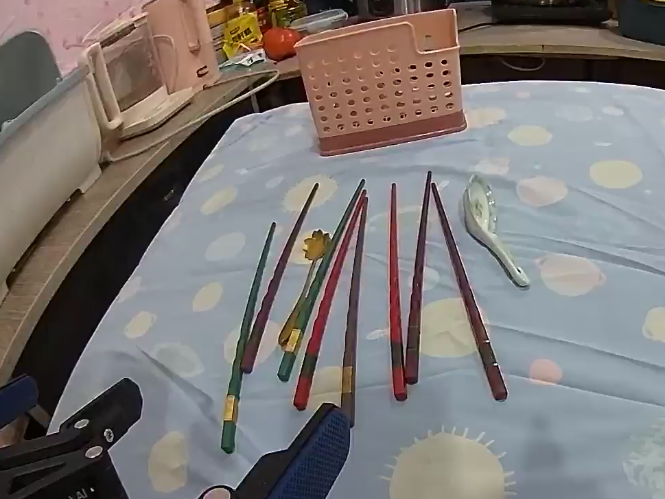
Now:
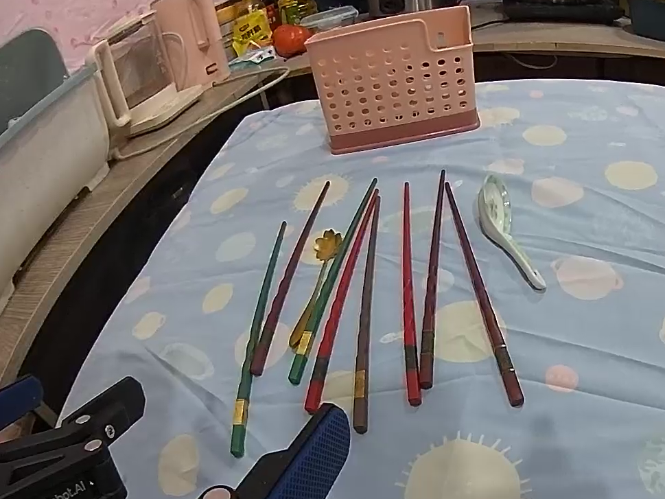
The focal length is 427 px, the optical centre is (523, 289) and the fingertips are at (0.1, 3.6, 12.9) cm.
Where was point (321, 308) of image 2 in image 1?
[310, 306]
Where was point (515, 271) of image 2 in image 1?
[499, 269]
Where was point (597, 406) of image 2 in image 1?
[580, 400]
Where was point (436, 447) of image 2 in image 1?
[421, 440]
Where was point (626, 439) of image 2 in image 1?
[610, 432]
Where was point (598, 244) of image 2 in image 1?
[581, 242]
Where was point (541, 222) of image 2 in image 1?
[526, 220]
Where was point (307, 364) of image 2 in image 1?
[296, 361]
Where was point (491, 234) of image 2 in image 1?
[475, 233]
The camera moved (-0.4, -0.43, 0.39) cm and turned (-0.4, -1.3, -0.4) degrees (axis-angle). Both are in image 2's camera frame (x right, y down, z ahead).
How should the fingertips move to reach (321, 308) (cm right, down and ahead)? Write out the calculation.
In image 1: (310, 306)
Lens distortion: too large to triangulate
Depth by eye: about 28.8 cm
Right of the camera: about -14.8 cm
Down from the camera: about 1.4 cm
From the fingertips = (right, down, depth) - fingertips = (-14.8, 1.4, 28.8) - (0.1, 3.6, 12.9) = (-14.9, -2.2, 15.9) cm
Between the fingers? no
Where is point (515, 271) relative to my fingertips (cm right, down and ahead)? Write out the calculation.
In image 1: (499, 269)
Lens distortion: small
Without the rotation = (499, 269) rotated by (0.4, 1.3, 0.4) degrees = (509, 266)
Shift in x = 509 - 515 = -6 px, too small to triangulate
Depth by eye: about 31.1 cm
Right of the camera = (x - centre x) * depth / focal length = (515 - 523) * 31.1 / 427 = -0.6 cm
Down from the camera = (y - centre y) * depth / focal length = (271 - 289) * 31.1 / 427 = -1.3 cm
From the fingertips = (right, down, depth) - fingertips = (-0.6, -1.3, 31.1) - (0.1, 3.6, 12.9) = (-0.7, -4.9, 18.2) cm
Between the fingers? no
